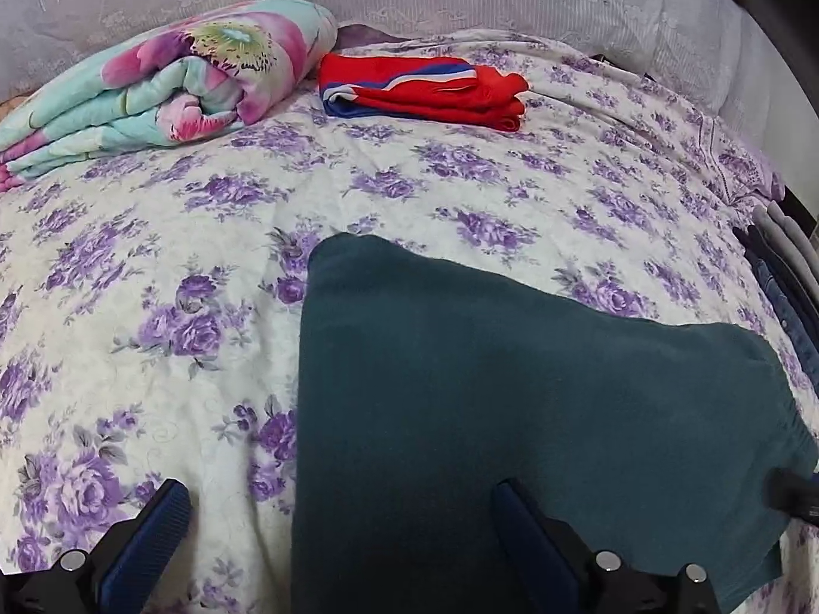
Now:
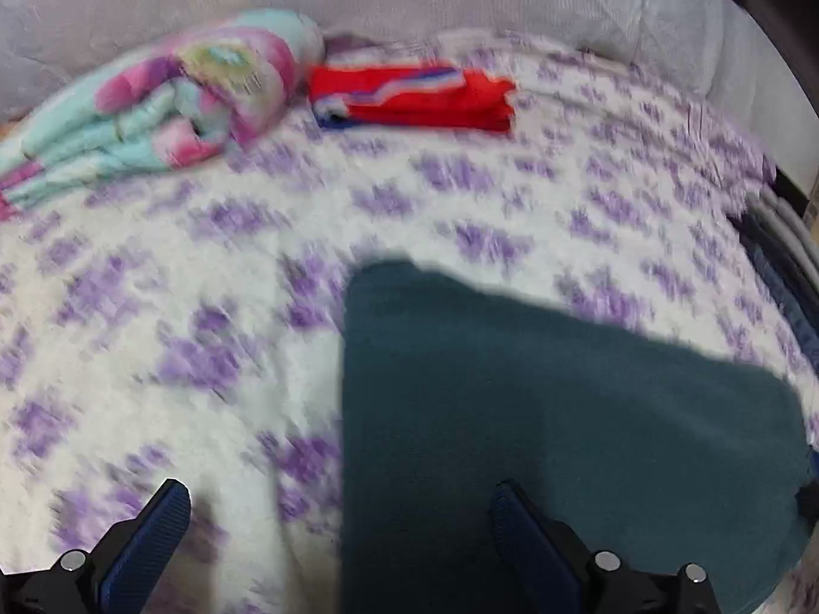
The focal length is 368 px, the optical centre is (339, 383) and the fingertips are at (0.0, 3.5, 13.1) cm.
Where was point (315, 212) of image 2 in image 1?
[314, 190]
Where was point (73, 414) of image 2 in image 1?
[52, 378]
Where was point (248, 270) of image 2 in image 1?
[241, 242]
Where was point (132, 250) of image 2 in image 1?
[127, 220]
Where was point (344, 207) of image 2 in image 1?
[344, 187]
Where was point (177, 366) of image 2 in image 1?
[160, 333]
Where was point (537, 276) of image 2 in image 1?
[538, 266]
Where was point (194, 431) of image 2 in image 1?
[169, 398]
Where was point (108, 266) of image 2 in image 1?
[102, 235]
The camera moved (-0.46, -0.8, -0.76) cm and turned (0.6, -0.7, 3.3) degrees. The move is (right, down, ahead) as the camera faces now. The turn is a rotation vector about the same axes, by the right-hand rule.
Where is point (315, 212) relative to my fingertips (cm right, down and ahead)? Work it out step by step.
Match in image 1: (314, 190)
Lens distortion: too large to triangulate
Depth ≈ 21.9 cm
Right of the camera ≈ -1.5 cm
Down from the camera ≈ -11.0 cm
Offset = (right, down, depth) - fingertips = (-1.5, -11.0, 21.9) - (0.0, 3.5, 13.1) = (-1.5, -14.5, 8.8) cm
Between the fingers? no
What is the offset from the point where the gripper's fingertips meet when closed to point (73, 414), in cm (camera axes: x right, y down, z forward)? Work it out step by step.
Match in image 1: (52, 378)
Lens distortion: too large to triangulate
Depth ≈ 14.1 cm
Right of the camera ≈ -12.7 cm
Down from the camera ≈ 1.5 cm
Offset = (right, down, depth) - fingertips = (-12.7, 1.5, 14.1) - (0.0, 3.5, 13.1) = (-12.7, -2.0, 1.0) cm
Between the fingers? no
